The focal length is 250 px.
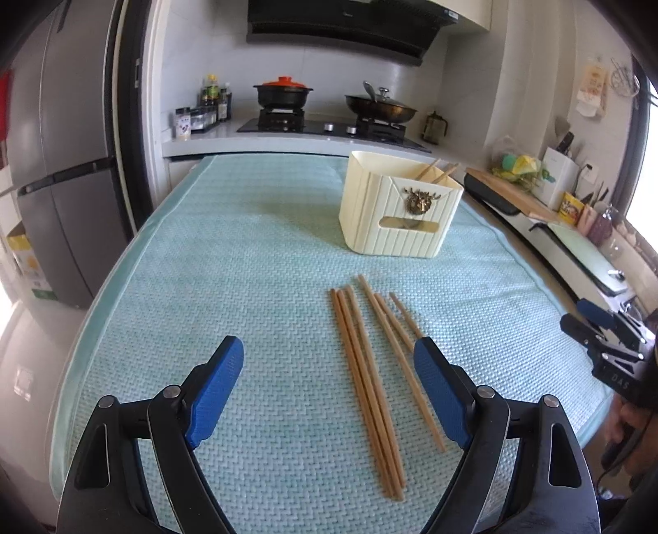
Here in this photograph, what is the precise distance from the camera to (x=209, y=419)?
0.234 feet

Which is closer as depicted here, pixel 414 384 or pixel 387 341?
pixel 414 384

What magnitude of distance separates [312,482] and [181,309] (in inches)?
8.69

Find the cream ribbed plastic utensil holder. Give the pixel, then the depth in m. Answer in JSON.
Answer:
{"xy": [394, 214], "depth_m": 0.331}

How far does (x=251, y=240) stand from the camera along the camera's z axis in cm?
36.9

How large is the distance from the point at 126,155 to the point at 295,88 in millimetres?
661

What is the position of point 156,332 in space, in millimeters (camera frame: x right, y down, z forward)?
(-181, 65, 221)

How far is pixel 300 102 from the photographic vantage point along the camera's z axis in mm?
862

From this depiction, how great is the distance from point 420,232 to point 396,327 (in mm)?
160

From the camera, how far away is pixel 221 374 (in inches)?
3.50

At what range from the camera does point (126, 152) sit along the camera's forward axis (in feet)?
1.823

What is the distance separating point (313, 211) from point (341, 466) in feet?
1.320

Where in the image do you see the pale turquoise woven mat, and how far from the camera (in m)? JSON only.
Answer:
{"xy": [230, 255], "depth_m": 0.336}

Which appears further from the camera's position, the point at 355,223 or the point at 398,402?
the point at 355,223

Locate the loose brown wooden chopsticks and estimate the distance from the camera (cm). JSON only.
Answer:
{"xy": [370, 369], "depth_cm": 22.7}

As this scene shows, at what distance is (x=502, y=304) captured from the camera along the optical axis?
326mm

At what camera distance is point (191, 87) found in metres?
0.741

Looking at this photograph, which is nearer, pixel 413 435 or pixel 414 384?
pixel 413 435

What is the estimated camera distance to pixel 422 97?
1.118 m

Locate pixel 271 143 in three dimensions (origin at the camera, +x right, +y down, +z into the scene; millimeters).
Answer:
(-173, -403, 710)
